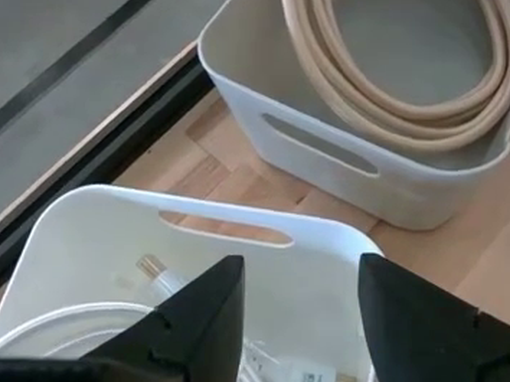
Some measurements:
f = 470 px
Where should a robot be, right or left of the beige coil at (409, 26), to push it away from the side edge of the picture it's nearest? right
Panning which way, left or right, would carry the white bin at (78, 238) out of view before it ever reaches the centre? right
